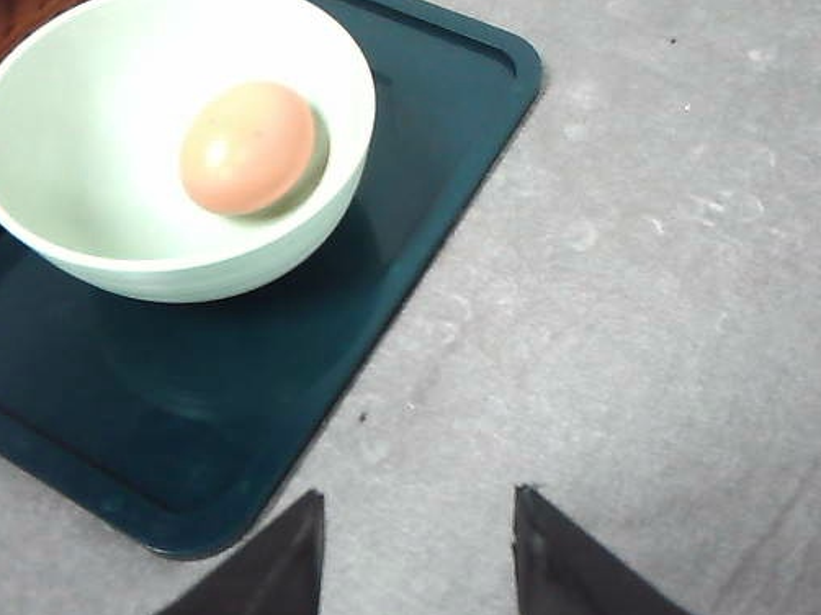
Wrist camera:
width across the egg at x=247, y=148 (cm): 6
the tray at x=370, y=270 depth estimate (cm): 29
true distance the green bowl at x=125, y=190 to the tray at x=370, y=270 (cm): 10
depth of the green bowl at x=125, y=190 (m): 0.29
